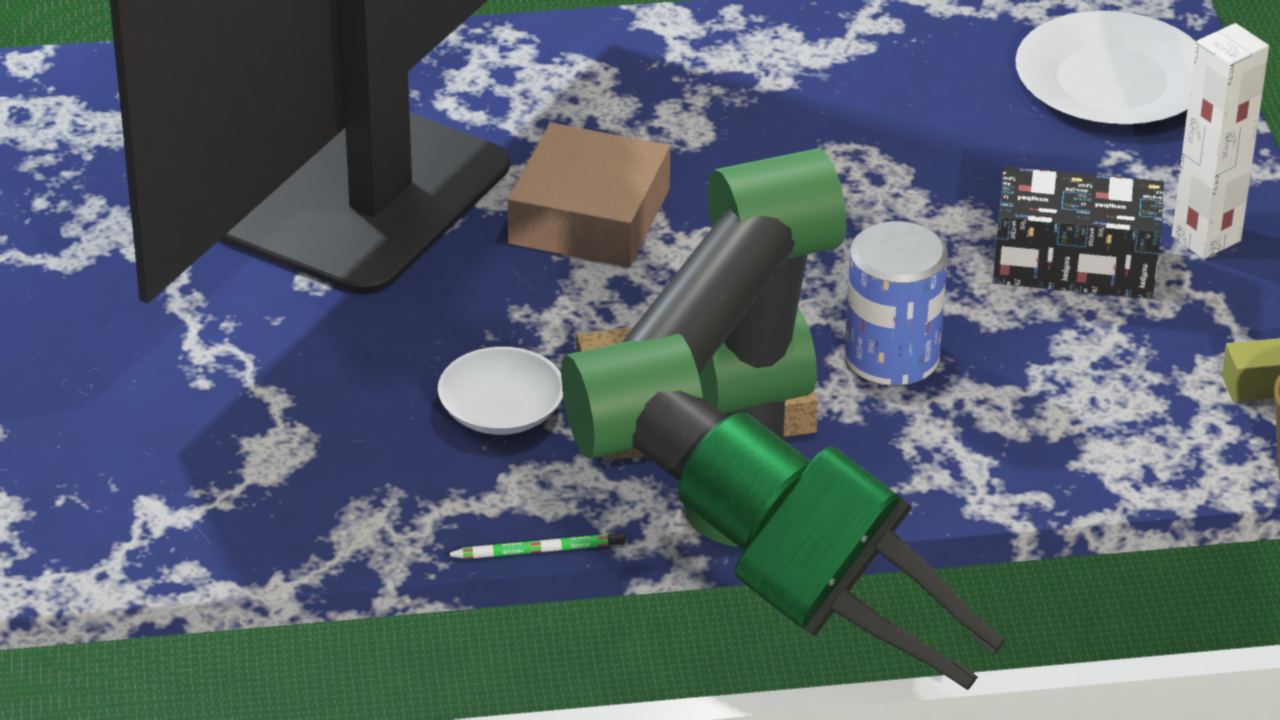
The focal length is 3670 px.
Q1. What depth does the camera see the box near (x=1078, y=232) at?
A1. 2.89 meters.

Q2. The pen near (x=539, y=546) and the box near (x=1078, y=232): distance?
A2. 0.52 meters.

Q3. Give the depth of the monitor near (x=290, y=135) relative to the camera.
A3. 2.87 meters.

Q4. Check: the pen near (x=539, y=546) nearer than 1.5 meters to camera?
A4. Nope.

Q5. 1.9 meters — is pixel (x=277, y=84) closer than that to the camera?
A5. Nope.

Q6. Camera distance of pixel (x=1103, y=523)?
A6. 2.72 meters.

